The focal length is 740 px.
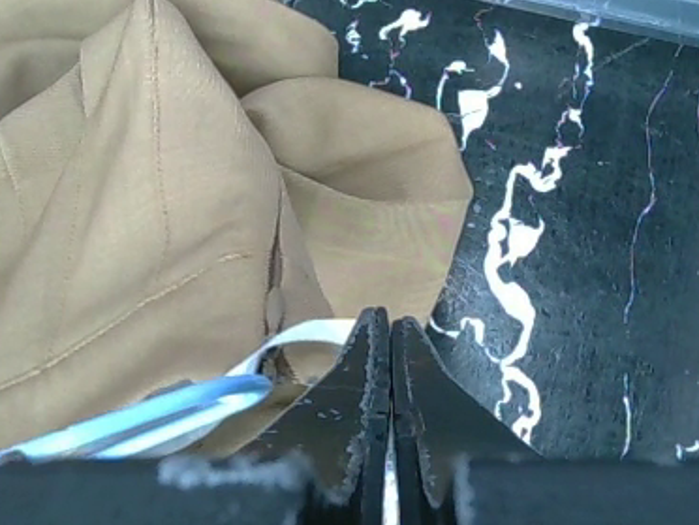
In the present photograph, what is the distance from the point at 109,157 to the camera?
252mm

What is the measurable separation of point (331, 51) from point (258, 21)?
0.115 feet

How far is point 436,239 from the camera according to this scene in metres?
0.30

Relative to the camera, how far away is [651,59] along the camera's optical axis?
318 mm

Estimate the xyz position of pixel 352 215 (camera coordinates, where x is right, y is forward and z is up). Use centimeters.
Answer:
(0.1, 29.4, 1.9)

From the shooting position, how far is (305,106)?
29.2cm

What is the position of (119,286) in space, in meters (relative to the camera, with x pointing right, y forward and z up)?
(-0.069, 0.227, -0.007)

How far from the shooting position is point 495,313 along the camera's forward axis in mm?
322

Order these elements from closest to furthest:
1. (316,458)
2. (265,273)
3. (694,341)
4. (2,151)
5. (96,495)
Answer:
1. (96,495)
2. (316,458)
3. (265,273)
4. (2,151)
5. (694,341)

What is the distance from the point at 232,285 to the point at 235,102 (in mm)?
66

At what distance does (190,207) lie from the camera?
0.22 meters

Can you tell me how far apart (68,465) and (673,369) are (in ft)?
1.06

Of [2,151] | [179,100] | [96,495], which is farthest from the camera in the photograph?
[2,151]

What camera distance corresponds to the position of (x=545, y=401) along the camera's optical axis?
1.053 feet

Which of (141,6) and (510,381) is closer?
(141,6)

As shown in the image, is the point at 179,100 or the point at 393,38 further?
the point at 393,38

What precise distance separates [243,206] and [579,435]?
0.19 metres

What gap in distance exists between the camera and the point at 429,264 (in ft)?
1.00

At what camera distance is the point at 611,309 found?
31.9 centimetres

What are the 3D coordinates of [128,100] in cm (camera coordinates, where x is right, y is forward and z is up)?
(-7.3, 24.7, 5.4)

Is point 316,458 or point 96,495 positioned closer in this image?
point 96,495

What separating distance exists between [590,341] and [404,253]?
3.70 inches

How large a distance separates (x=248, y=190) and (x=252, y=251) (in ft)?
0.07
